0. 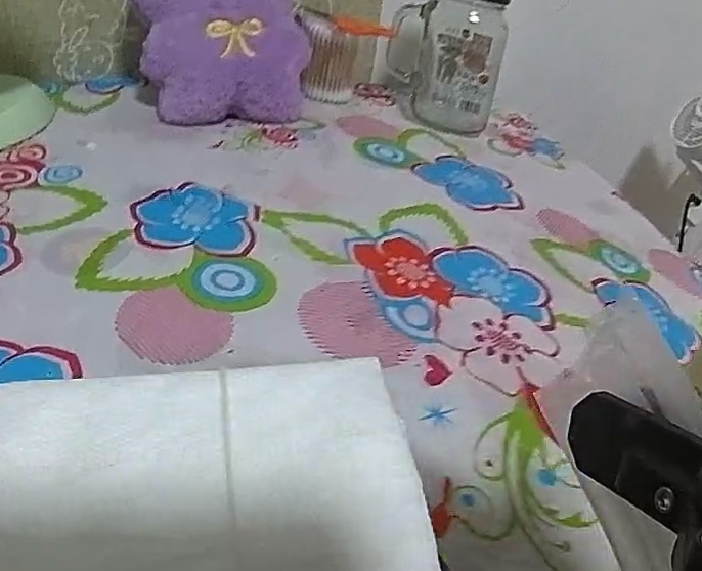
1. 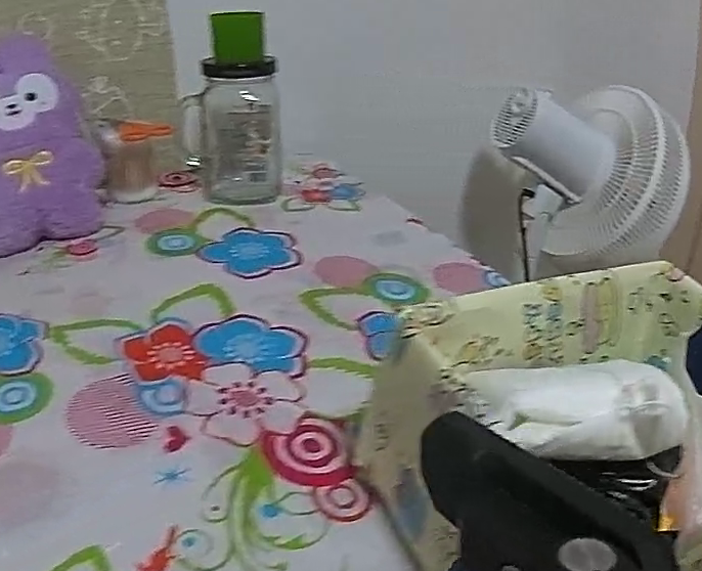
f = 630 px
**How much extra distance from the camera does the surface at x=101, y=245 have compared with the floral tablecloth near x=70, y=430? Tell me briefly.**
by 208 mm

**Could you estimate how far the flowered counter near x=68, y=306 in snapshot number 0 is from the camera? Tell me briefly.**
Depth: 274 mm.

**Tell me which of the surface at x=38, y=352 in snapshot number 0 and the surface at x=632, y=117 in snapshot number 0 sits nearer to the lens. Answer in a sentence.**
The surface at x=38, y=352 in snapshot number 0 is closest.

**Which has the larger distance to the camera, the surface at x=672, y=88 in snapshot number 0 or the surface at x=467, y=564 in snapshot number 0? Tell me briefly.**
The surface at x=672, y=88 in snapshot number 0, by depth.

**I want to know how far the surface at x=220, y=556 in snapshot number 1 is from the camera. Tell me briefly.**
259 mm.

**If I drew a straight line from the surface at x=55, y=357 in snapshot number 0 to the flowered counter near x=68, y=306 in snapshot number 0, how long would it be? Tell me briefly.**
Looks like 37 mm.

